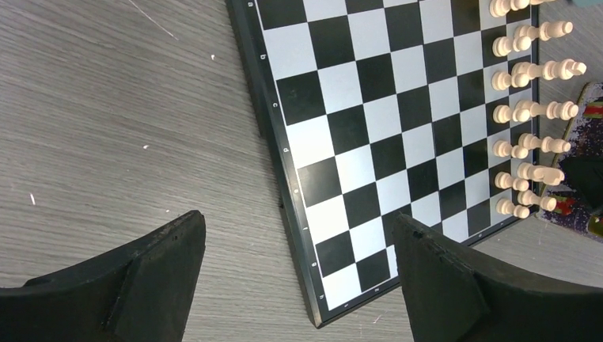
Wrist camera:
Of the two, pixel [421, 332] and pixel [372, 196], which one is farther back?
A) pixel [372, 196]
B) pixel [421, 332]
A
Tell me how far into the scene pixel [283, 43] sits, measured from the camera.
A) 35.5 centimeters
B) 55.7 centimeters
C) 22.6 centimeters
C
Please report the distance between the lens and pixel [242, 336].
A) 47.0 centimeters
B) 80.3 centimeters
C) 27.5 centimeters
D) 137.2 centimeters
C
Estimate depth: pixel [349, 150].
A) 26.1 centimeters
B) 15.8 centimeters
A
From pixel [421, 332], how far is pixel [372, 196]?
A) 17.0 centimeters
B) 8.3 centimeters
A
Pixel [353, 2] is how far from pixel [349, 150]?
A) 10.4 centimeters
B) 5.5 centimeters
A
